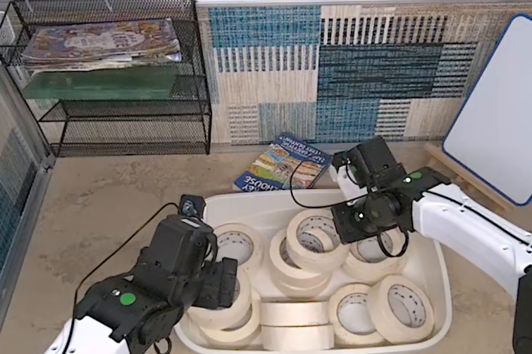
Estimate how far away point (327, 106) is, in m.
1.205
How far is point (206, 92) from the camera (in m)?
1.138
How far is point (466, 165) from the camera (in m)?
1.078
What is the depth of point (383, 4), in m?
1.021
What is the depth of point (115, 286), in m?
0.556
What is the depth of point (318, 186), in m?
1.163
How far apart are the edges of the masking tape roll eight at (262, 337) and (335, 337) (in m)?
0.117
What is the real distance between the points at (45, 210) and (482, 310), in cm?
90.0
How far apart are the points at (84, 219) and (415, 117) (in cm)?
76.9
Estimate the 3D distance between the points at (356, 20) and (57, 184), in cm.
73.9
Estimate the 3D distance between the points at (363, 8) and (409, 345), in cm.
62.5
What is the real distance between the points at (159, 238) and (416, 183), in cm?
33.7
